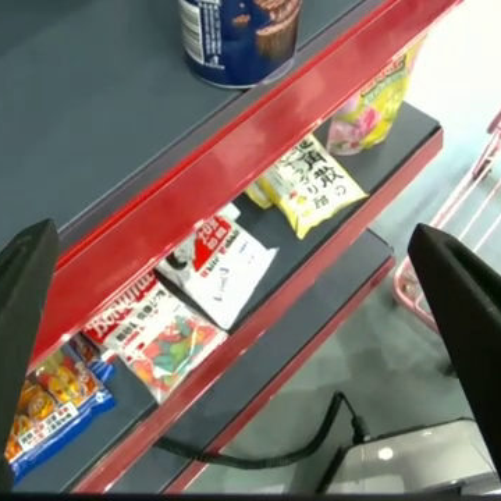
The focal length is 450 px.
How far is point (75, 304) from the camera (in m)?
0.234
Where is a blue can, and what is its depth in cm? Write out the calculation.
Location: (238, 32)
Edge pixels: (184, 44), (295, 44)
Size in pixels = 295 - 184 = 111 px
Actual size: about 6.0 cm
Distance = focal length * actual size / size in pixels = 450 * 6.0 / 111 = 24.3 cm
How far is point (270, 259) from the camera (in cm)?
65.4
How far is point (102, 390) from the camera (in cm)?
57.2
